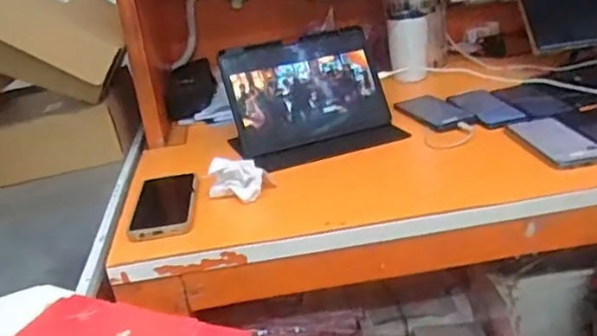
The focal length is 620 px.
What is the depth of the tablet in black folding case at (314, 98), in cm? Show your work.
Edges: (228, 142), (388, 104)
Real size ≈ 26.8 cm
Size in the image = √((388 - 228)² + (142 - 104)²) = 164 px
Distance = focal length × real size / size in the image = 620 × 26.8 / 164 = 101.3 cm
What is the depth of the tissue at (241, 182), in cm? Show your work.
Edges: (208, 175), (272, 180)
Real size ≈ 8.5 cm
Size in the image = √((272 - 208)² + (180 - 175)²) = 64 px
Distance = focal length × real size / size in the image = 620 × 8.5 / 64 = 82.3 cm
